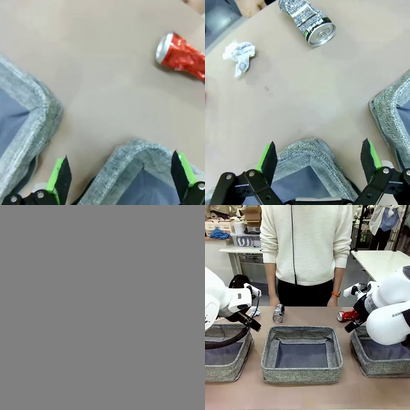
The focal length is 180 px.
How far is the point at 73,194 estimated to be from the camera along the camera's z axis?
227 millimetres

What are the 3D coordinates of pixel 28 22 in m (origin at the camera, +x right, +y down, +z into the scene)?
(-0.120, -0.128, 0.265)

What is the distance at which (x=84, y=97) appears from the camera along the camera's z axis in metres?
0.251

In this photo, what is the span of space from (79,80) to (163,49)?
12.2 centimetres

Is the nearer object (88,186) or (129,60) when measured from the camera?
(88,186)

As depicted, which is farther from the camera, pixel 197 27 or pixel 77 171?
pixel 197 27

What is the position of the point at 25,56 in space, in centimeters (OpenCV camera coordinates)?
(-11.5, -6.9, 25.5)

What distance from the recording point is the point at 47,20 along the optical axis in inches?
10.53

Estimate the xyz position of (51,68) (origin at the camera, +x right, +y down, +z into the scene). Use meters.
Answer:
(-0.073, -0.048, 0.255)

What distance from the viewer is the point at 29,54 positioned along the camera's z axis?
0.256m

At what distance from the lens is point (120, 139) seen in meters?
0.245

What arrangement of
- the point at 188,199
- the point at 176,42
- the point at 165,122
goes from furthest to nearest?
1. the point at 165,122
2. the point at 176,42
3. the point at 188,199

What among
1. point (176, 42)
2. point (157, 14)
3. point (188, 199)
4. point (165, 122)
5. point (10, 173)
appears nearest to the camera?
point (188, 199)

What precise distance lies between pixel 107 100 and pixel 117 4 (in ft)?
0.537

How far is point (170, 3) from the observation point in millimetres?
291

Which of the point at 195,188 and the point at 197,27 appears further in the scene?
the point at 197,27

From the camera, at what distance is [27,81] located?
17.3cm

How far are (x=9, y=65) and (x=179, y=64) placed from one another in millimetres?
208

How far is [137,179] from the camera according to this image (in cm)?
22.8

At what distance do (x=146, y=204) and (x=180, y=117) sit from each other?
0.135 metres

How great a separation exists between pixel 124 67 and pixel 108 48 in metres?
0.037

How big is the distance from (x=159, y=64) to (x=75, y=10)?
0.160 m

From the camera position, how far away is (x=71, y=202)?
0.225 meters
